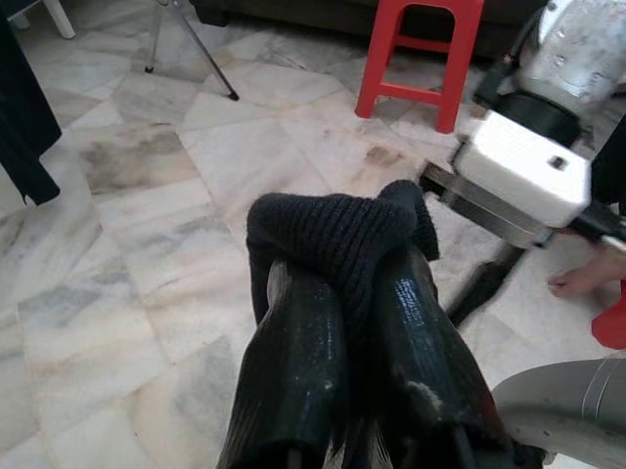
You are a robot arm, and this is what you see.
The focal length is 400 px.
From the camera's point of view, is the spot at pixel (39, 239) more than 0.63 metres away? Yes
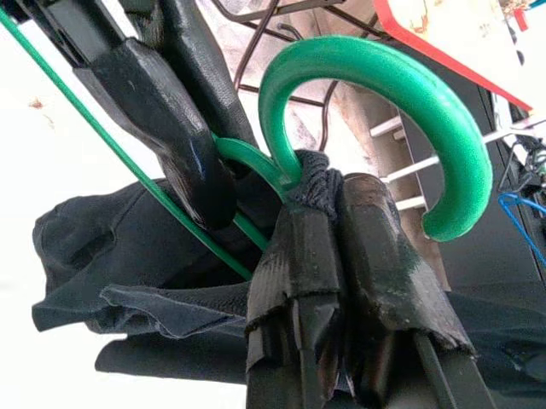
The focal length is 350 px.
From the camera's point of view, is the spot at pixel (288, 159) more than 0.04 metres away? Yes
